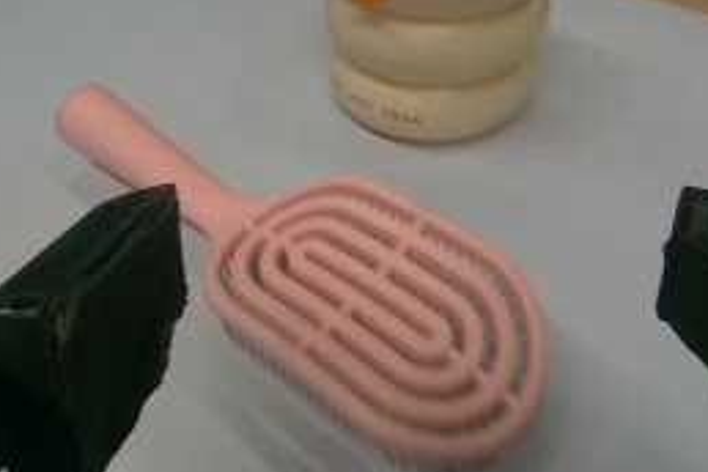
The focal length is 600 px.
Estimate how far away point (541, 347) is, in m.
0.177
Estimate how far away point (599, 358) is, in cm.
20.3
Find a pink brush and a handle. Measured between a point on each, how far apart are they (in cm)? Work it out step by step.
Pink brush: pixel (377, 303), depth ≈ 18.6 cm
Handle: pixel (102, 124), depth ≈ 24.8 cm
Difference in the image plane ≈ 12.9 cm
Depth difference = 24.8 - 18.6 = 6.2 cm
Total distance = √(difference in the image plane² + depth difference²) = √(12.9² + 6.2²) = 14.3 cm
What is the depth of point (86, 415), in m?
0.067
